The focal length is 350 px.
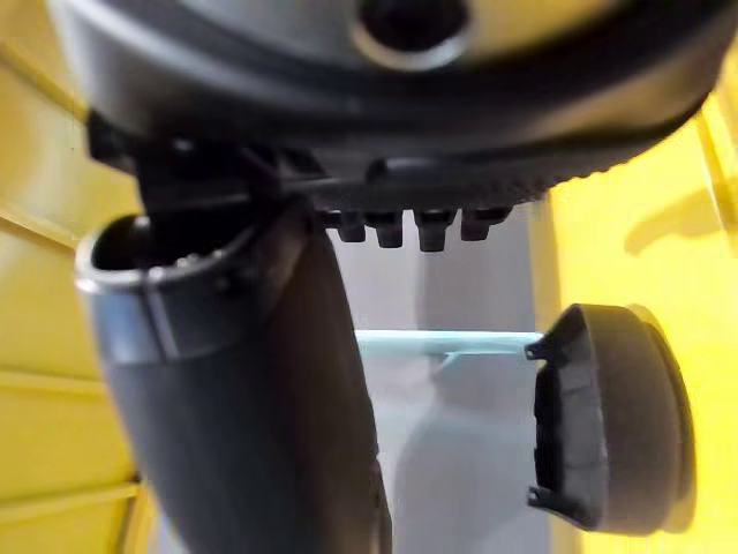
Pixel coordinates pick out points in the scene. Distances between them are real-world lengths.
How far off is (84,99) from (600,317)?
0.975ft

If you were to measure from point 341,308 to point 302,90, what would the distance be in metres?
0.044

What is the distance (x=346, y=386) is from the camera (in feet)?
0.242

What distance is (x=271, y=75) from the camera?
5.0 centimetres

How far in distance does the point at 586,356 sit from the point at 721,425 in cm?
8.1

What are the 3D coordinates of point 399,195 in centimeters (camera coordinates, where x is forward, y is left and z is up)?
(7.5, -0.5, 1.9)

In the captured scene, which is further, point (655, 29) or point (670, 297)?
point (670, 297)

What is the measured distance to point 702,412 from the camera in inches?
6.32

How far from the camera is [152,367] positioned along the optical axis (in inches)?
2.15

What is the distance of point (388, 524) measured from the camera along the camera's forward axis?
11.8 centimetres

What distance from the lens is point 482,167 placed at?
6.4cm

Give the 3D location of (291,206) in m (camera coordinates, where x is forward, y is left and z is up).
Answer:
(0.062, 0.015, 0.014)

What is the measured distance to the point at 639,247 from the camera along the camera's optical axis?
0.228 meters

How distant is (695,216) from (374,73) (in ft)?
0.669

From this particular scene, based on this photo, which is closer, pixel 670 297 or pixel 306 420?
pixel 306 420

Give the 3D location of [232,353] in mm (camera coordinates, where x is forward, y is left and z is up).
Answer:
(53, 22, -11)

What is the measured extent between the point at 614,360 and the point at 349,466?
18.5 centimetres

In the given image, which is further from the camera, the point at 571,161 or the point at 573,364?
the point at 573,364

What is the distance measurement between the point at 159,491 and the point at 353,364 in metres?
0.042

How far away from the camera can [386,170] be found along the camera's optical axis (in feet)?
0.211

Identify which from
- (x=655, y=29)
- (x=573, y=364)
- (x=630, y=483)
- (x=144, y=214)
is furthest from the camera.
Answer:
(x=573, y=364)

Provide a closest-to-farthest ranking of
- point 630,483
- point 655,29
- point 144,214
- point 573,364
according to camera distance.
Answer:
point 655,29 < point 144,214 < point 630,483 < point 573,364

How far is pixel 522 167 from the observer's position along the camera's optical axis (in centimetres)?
6.4
